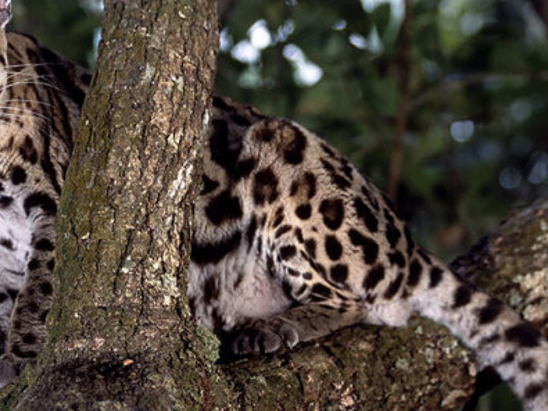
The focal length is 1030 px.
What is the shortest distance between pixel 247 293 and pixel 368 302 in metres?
0.55

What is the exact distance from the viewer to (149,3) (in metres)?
3.29

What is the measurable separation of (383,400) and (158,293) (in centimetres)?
126

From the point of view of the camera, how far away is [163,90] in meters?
3.16

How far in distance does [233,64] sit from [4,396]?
3274 mm

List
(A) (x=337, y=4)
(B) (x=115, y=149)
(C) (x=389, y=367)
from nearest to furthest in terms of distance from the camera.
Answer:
1. (B) (x=115, y=149)
2. (C) (x=389, y=367)
3. (A) (x=337, y=4)

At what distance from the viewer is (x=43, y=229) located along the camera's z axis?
13.2 feet

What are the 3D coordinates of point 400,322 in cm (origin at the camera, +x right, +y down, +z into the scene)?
(52, 49, 430)

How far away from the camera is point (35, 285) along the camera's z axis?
3.85 m

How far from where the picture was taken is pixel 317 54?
5.49 metres

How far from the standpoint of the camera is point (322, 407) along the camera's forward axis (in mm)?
3586

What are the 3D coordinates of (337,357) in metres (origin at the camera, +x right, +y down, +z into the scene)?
(0.24, 0.56, 3.83)

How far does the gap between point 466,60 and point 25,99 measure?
343 cm

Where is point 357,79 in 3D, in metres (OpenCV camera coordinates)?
(0.47, -0.72, 5.96)

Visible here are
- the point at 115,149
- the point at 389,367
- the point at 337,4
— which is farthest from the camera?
the point at 337,4

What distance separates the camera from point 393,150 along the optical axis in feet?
19.2

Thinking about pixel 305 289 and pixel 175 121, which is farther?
pixel 305 289

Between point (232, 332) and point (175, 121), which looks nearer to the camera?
point (175, 121)

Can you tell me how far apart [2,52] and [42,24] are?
2.02 meters

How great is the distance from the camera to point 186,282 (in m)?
3.05

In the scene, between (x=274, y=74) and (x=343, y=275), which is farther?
(x=274, y=74)

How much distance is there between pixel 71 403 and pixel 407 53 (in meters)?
3.78

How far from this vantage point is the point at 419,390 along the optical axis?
400cm
